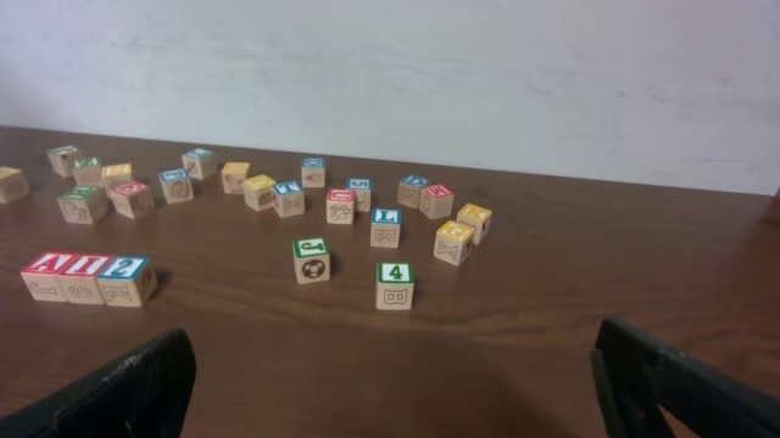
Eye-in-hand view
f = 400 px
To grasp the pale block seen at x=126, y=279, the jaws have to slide left.
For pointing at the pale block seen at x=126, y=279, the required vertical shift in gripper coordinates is down.
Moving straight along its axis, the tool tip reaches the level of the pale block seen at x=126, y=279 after 18.8 cm.
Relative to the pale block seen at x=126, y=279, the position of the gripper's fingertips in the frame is lower.
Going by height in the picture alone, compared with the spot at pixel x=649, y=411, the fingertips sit higher.
